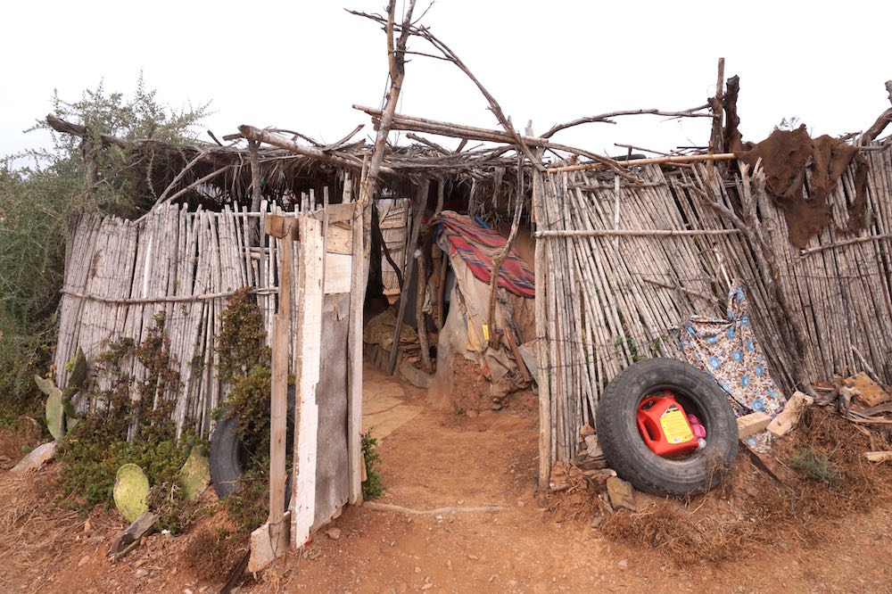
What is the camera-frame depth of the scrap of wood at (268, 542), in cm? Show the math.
Edges: (289, 511), (247, 572)
Physical span across the line of sight ≈ 42.7 cm
Span in the image = √((289 − 247)² + (572 − 511)²) = 74 px
Focal length ≈ 490 px
Distance from the camera = focal length × physical span ÷ span in the image = 490 × 42.7 ÷ 74 = 282.7 cm
